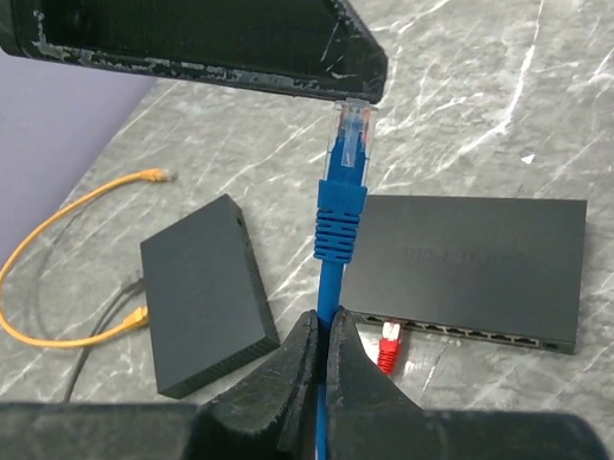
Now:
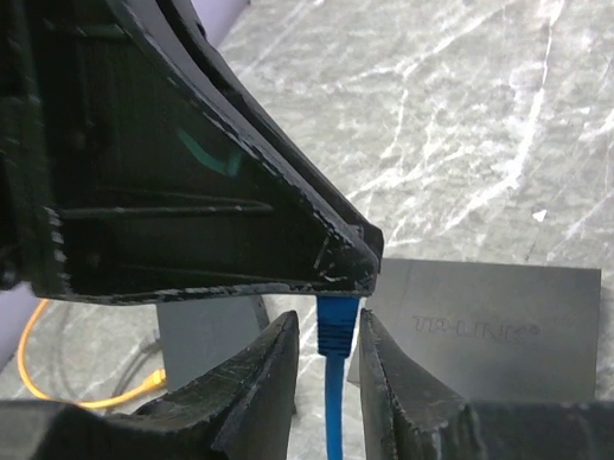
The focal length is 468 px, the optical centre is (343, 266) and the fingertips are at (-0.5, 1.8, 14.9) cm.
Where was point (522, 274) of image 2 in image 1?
[509, 206]
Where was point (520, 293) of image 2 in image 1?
[508, 224]
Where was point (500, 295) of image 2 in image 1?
[488, 226]
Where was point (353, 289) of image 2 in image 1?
[361, 91]
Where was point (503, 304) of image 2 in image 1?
[490, 234]
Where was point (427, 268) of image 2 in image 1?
[417, 204]
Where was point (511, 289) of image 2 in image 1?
[498, 221]
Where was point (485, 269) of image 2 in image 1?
[474, 203]
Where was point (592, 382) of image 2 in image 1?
[575, 308]
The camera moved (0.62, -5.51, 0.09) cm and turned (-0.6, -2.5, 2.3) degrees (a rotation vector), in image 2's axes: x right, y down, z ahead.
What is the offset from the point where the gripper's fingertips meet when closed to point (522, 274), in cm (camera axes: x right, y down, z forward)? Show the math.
Match in image 1: (509, 206)
Lens distortion: small
Corrected for the turn = (509, 206) rotated by (0.6, 2.5, -2.3) degrees = (530, 193)
Disparity in y = 193 - 274 = -81 px
Pixels from centre = 193 - 266 = -73 px
Depth = (focal length * move down - pixels from centre * move ahead) / disparity = (468 * (-5.51) - (-73) * 0.09) / (-81) = (-2578.68 - (-6.57)) / (-81) = -2572.11 / (-81) = 31.8 cm
Right of the camera = (x - centre x) * depth / focal length = (522 - 343) * 31.8 / 468 = 12.2 cm
Down from the camera = (y - centre y) * depth / focal length = (274 - 266) * 31.8 / 468 = 0.5 cm
Offset = (right, down, depth) - fingertips = (12.2, 0.5, 31.8) - (-0.5, 1.8, 14.9) = (12.7, -1.3, 16.9) cm
Between the fingers? no
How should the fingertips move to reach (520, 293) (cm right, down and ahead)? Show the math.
Match in image 1: (508, 224)
Lens distortion: small
Corrected for the turn = (508, 224) rotated by (0.6, 2.5, -2.3) degrees = (530, 211)
Disparity in y = 211 - 293 = -82 px
Pixels from centre = 211 - 266 = -55 px
Depth = (focal length * move down - pixels from centre * move ahead) / disparity = (468 * (-5.51) - (-55) * 0.09) / (-82) = (-2578.68 - (-4.95)) / (-82) = -2573.73 / (-82) = 31.4 cm
Right of the camera = (x - centre x) * depth / focal length = (520 - 343) * 31.4 / 468 = 11.9 cm
Down from the camera = (y - centre y) * depth / focal length = (293 - 266) * 31.4 / 468 = 1.8 cm
Offset = (right, down, depth) - fingertips = (11.9, 1.8, 31.4) - (-0.5, 1.8, 14.9) = (12.4, 0.0, 16.5) cm
Between the fingers? no
